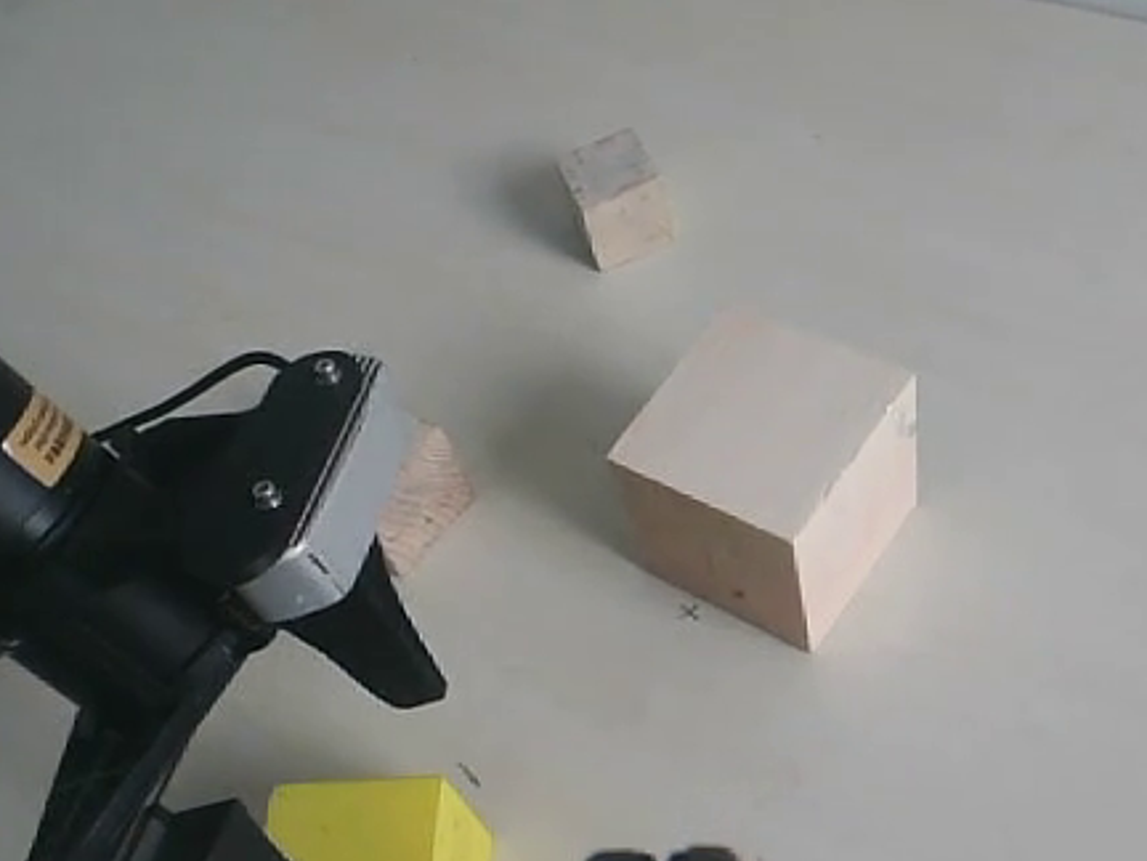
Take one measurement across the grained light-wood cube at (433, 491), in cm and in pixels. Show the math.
Real size ≈ 6.1 cm
Edges: (401, 577), (451, 443)
Size in the image = √((451 − 401)² + (577 − 443)²) = 143 px
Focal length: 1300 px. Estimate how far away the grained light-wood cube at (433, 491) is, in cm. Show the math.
Distance from the camera = focal length × real size / size in the image = 1300 × 6.1 / 143 = 55.5 cm
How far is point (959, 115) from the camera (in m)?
0.636
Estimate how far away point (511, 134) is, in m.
0.689
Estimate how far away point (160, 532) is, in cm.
32.7
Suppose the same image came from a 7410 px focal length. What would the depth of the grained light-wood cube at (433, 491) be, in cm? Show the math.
Distance from the camera = focal length × real size / size in the image = 7410 × 6.1 / 143 = 316.1 cm
